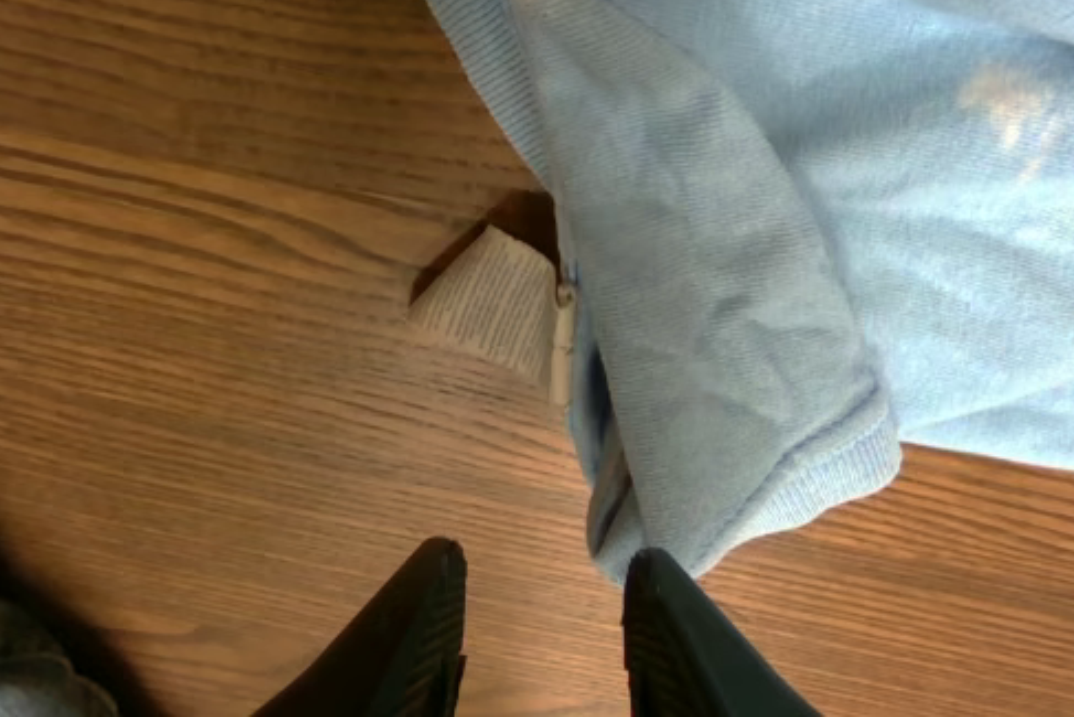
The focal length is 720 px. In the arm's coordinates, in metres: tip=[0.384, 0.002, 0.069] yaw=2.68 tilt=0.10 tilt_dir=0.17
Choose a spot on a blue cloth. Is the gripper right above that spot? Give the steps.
Blue cloth: pixel (883, 133)
Spot straight below the gripper: (571, 322)
Error right in the image ~ 0.058 m
Error up in the image ~ 0.041 m
Image right, in the arm's axes = (cos(yaw), sin(yaw)) = (cos(2.68), sin(2.68)) = (-0.895, 0.445)
Image up, in the arm's axes = (-sin(yaw), cos(yaw)) = (-0.445, -0.895)
Move = error right * image right + error up * image up = 0.058 * (-0.895, 0.445) + 0.041 * (-0.445, -0.895) = (-0.070, -0.011) m
Target = tip + move = (0.384, 0.002) + (-0.070, -0.011) = (0.314, -0.009) m
Distance to move = sqrt((-0.070)**2 + (-0.011)**2) = 0.071 m
Lined up (within 0.02 m)? 0.071 >= 0.02, so no
